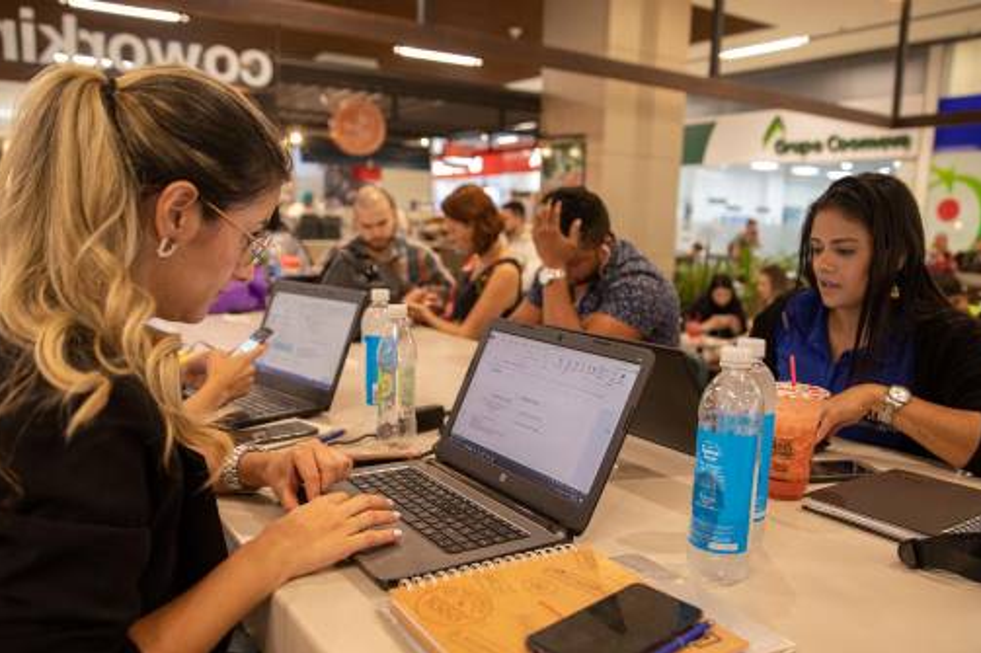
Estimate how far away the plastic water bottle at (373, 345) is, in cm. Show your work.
Opposite edges: (381, 288), (365, 404)
Real span across the line of sight ≈ 28.2 cm
Span in the image = √((381 - 365)² + (404 - 288)²) = 117 px
Focal length ≈ 770 px
Depth = focal length × real span / span in the image = 770 × 28.2 / 117 = 185.6 cm
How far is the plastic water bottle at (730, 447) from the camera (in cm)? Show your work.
Opposite edges: (737, 343), (717, 583)
Real span across the line of sight ≈ 29.6 cm
Span in the image = √((737 - 717)² + (583 - 343)²) = 241 px
Depth = focal length × real span / span in the image = 770 × 29.6 / 241 = 94.6 cm
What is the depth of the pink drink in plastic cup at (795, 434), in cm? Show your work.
Opposite edges: (803, 384), (790, 500)
Real span across the line of sight ≈ 19.1 cm
Span in the image = √((803 - 790)² + (500 - 384)²) = 117 px
Depth = focal length × real span / span in the image = 770 × 19.1 / 117 = 125.7 cm
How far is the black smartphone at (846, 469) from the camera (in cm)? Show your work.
Opposite edges: (810, 473), (874, 468)
Real span across the line of sight ≈ 12.2 cm
Span in the image = √((874 - 810)² + (473 - 468)²) = 64 px
Depth = focal length × real span / span in the image = 770 × 12.2 / 64 = 146.8 cm
